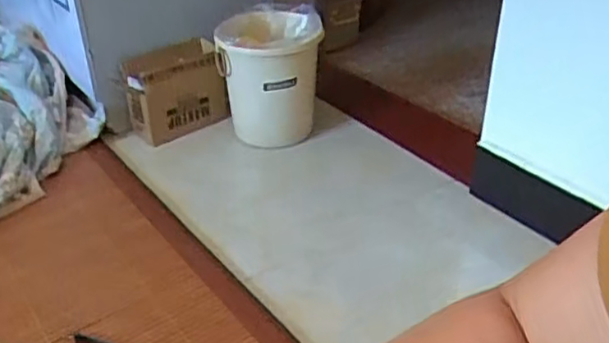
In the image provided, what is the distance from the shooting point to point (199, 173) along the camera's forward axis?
151.7 centimetres

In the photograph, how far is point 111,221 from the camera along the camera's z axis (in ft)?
4.349

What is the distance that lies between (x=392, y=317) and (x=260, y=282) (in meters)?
0.251

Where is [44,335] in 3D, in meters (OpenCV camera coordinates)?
(-0.424, 0.268, 1.047)

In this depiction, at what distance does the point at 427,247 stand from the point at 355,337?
21.7 cm

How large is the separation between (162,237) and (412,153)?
0.678 meters

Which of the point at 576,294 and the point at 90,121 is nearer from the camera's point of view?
the point at 576,294

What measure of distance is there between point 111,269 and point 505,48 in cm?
78.3

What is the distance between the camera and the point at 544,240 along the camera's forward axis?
4.219 feet

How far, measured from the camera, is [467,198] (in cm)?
125.5

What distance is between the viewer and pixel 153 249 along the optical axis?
1.206 meters

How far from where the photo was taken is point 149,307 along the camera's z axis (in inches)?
41.61

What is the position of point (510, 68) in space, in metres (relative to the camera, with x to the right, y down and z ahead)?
(0.350, -0.175, 1.128)

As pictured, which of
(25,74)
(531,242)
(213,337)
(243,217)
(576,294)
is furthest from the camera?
(25,74)

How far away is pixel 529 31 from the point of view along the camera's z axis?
1.102 meters

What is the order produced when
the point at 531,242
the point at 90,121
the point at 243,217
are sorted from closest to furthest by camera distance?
the point at 531,242
the point at 243,217
the point at 90,121

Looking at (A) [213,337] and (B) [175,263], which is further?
(B) [175,263]

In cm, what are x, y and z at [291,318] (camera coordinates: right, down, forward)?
(-2.3, 26.2, 115.9)

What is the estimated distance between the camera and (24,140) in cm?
145.6

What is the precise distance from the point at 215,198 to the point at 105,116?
0.380 metres

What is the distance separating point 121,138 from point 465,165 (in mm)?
878

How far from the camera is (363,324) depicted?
45.78 inches
